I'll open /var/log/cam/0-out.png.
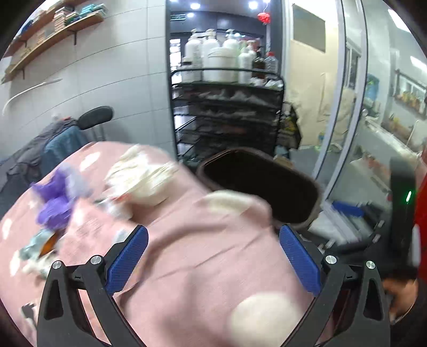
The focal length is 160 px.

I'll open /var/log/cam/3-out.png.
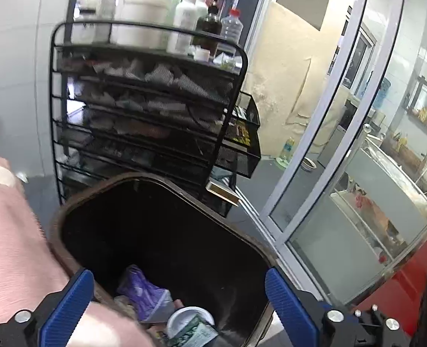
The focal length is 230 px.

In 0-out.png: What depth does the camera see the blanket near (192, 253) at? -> about 6.4 inches
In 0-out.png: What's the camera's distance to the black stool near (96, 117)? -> about 35.6 inches
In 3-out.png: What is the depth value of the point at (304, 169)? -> about 45.9 inches
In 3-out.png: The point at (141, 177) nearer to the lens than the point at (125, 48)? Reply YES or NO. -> YES
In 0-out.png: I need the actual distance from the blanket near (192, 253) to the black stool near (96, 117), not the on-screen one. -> about 48.5 inches
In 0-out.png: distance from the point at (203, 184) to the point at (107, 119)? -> about 41.1 inches
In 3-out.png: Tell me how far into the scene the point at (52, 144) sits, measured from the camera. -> about 22.0 inches
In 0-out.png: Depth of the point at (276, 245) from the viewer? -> about 7.3 inches
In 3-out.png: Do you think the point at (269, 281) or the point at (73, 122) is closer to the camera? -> the point at (269, 281)
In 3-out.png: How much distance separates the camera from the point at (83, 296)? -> about 3.3 inches
